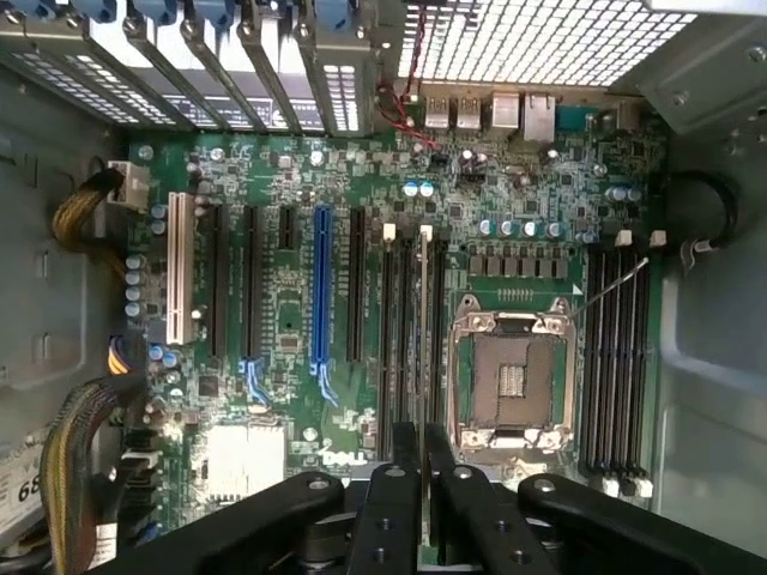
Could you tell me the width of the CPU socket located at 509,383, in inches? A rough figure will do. 3 in.
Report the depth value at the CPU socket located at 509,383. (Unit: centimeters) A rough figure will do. 29 cm.
